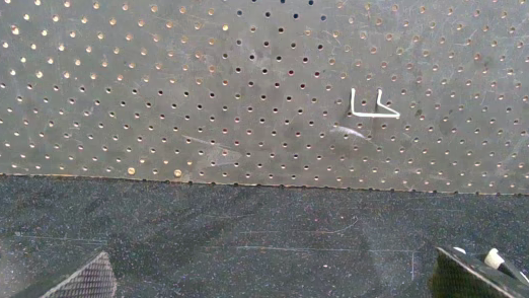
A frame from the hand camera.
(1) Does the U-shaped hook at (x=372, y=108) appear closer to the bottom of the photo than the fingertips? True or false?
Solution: False
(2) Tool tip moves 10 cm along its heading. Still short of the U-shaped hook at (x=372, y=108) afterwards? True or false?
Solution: True
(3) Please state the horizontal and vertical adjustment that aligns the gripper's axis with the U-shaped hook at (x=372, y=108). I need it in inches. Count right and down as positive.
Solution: 3.8, 1.6
